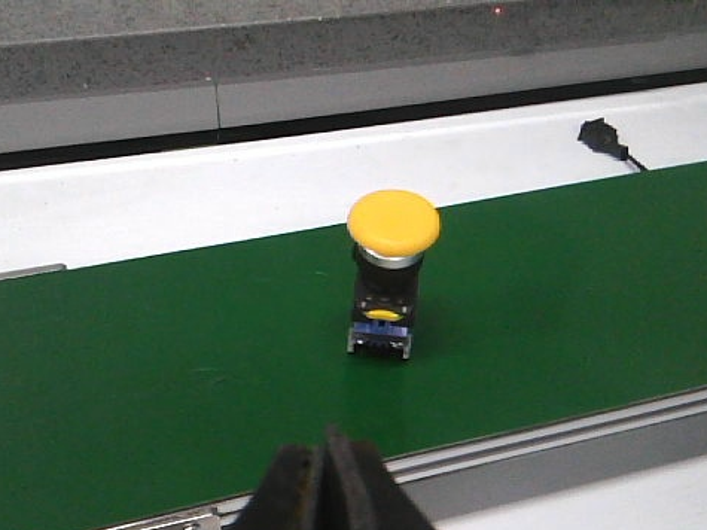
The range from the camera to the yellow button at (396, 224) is 11.3 inches.
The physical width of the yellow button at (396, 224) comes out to 1.4 inches.
